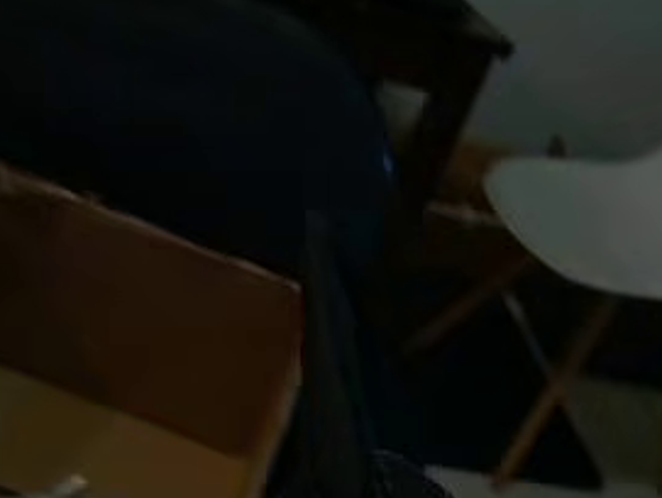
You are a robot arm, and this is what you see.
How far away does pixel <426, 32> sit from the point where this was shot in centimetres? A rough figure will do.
97 cm.
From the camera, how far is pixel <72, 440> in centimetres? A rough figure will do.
70 cm.
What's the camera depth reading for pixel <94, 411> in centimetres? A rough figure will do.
73 cm.
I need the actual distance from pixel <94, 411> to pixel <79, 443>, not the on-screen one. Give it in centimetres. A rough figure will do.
4 cm.
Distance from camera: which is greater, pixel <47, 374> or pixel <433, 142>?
Pixel <433, 142>.
